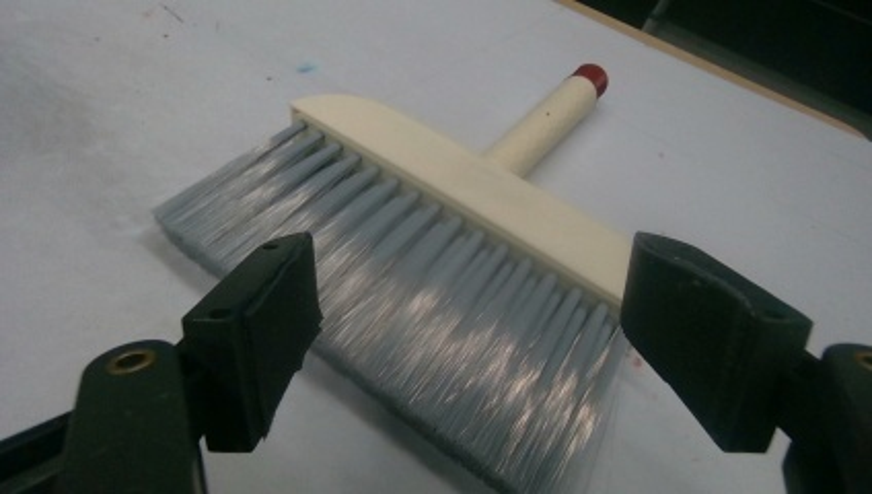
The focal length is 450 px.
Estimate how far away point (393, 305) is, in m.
0.142
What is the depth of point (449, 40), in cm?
30.5
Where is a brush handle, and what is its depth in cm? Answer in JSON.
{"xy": [550, 120], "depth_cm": 23.3}
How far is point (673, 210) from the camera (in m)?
0.227
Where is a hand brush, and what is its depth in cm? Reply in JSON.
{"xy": [469, 272], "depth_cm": 15.1}
